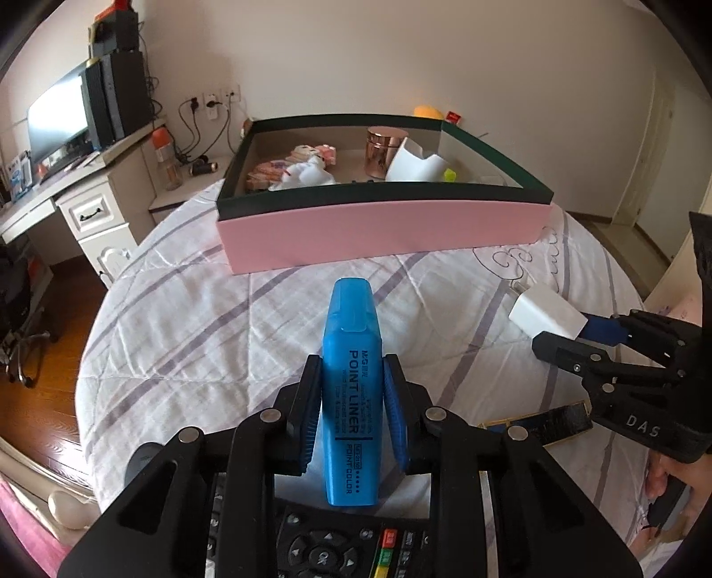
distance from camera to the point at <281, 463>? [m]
approximately 0.061 meters
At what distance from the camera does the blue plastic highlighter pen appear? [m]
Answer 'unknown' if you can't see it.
approximately 0.099 meters
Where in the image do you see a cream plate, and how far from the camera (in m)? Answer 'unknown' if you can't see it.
unknown
